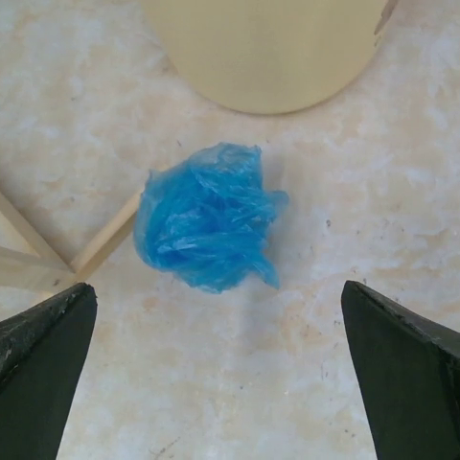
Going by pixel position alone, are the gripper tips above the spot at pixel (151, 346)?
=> yes
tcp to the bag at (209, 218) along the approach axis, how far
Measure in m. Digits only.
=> 0.122
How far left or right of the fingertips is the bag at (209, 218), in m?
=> left 0.010
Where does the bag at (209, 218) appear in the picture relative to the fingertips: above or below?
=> above
